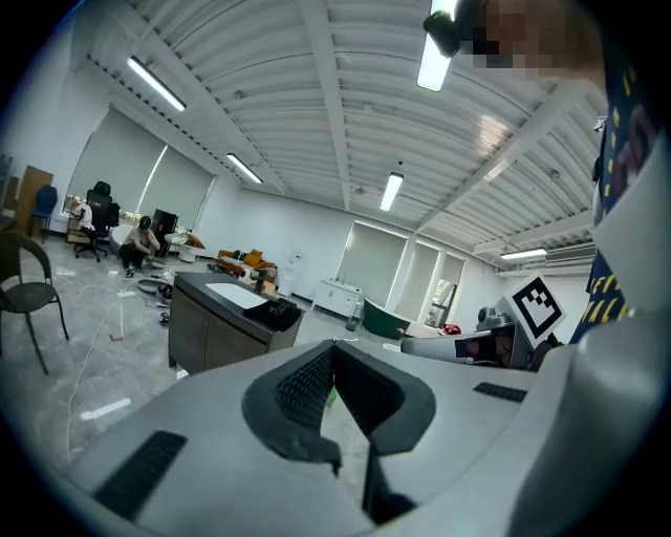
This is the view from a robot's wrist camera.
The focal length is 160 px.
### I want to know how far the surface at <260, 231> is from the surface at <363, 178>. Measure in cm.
336.1 cm

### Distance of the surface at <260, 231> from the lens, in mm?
4571 mm

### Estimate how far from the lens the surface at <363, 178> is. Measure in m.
2.832 m

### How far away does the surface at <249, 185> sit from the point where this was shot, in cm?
463.9 cm

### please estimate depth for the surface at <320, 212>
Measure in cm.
442.7 cm

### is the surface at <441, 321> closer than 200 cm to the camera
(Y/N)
N

